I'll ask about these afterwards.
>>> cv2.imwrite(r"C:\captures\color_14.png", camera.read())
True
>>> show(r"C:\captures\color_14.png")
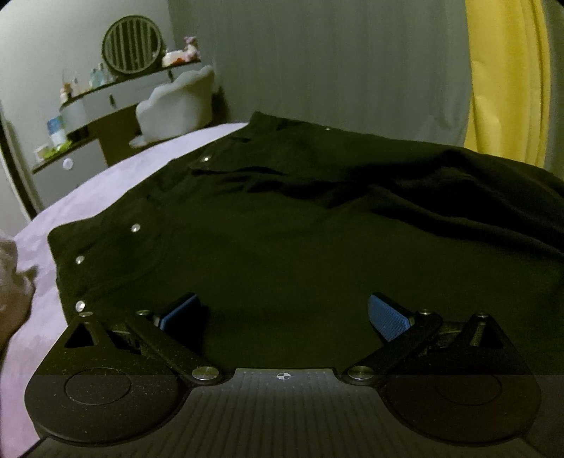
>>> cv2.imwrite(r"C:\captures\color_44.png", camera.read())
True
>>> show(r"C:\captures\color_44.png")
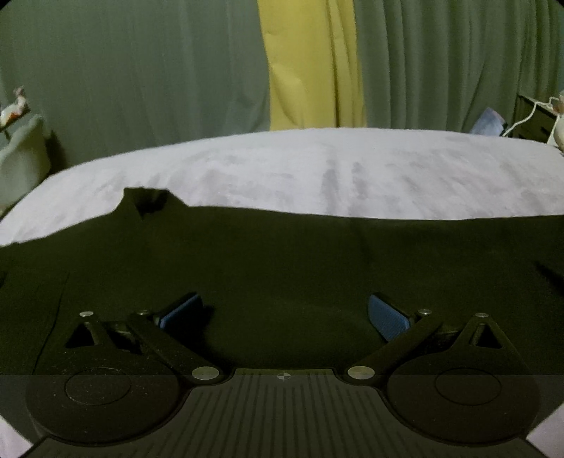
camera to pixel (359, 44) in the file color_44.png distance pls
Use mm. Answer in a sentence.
The distance from the camera to pixel (359, 44) in the file color_44.png is 874 millimeters.
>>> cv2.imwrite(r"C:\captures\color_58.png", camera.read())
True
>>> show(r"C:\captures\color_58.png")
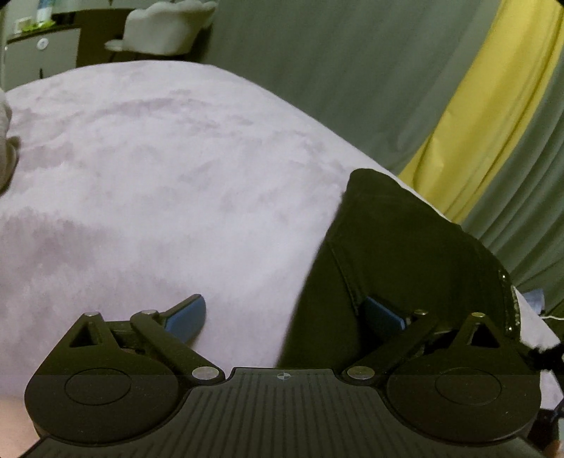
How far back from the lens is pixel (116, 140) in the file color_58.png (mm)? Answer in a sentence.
Measured from the camera, pixel (116, 140) in the file color_58.png is 235 millimeters away.
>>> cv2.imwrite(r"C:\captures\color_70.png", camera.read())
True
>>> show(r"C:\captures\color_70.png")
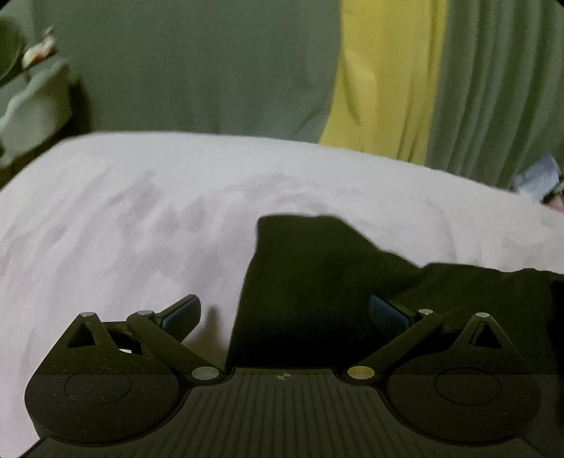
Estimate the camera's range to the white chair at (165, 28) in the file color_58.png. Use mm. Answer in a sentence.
From the look of it, the white chair at (165, 28) in the file color_58.png is 913 millimeters from the camera.
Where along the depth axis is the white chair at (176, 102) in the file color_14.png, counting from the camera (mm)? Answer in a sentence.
Along the camera's viewing axis, the white chair at (176, 102) in the file color_14.png is 1207 millimeters out.
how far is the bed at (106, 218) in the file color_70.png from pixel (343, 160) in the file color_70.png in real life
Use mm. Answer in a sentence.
Between pixel (343, 160) in the file color_70.png and the bed at (106, 218) in the file color_70.png, the distance is 288 millimeters.
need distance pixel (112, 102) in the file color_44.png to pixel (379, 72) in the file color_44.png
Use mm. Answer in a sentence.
The estimated distance from pixel (379, 72) in the file color_44.png to pixel (112, 102) in the file color_44.png is 1284 millimeters.
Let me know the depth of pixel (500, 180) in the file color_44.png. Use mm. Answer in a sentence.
Pixel (500, 180) in the file color_44.png is at a depth of 313 millimeters.
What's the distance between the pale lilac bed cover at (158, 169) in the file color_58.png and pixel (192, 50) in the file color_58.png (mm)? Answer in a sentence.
The distance of the pale lilac bed cover at (158, 169) in the file color_58.png from pixel (192, 50) in the file color_58.png is about 1619 millimeters.
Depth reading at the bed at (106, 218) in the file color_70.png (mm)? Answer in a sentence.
The depth at the bed at (106, 218) in the file color_70.png is 238 millimeters.
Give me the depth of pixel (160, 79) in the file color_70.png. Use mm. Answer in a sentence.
The range from the camera to pixel (160, 79) in the file color_70.png is 880 millimeters.
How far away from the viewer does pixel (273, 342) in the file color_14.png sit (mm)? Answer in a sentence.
Pixel (273, 342) in the file color_14.png sits 124 millimeters from the camera.
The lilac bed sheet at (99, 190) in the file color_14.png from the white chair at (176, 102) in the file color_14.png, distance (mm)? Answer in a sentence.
Taking depth into account, the lilac bed sheet at (99, 190) in the file color_14.png and the white chair at (176, 102) in the file color_14.png are 1068 millimeters apart.
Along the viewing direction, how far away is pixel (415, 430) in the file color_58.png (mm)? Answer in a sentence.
Seen from the camera, pixel (415, 430) in the file color_58.png lies at a depth of 38 millimeters.
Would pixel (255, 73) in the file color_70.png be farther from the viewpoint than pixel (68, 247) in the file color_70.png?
Yes
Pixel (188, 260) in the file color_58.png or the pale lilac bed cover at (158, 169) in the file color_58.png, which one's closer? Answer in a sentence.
Measured from the camera, the closer of the pale lilac bed cover at (158, 169) in the file color_58.png and pixel (188, 260) in the file color_58.png is pixel (188, 260) in the file color_58.png.
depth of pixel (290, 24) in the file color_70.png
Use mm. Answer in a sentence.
The estimated depth of pixel (290, 24) in the file color_70.png from the camera is 642 millimeters.
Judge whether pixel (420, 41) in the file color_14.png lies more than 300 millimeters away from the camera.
Yes
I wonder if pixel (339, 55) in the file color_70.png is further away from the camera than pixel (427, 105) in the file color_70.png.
No
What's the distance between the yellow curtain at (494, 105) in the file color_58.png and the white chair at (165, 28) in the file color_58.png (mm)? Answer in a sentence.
The real-world distance between the yellow curtain at (494, 105) in the file color_58.png and the white chair at (165, 28) in the file color_58.png is approximately 1509 millimeters.
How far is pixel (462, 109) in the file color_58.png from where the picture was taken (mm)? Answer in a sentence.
From where the picture was taken, pixel (462, 109) in the file color_58.png is about 771 millimeters away.
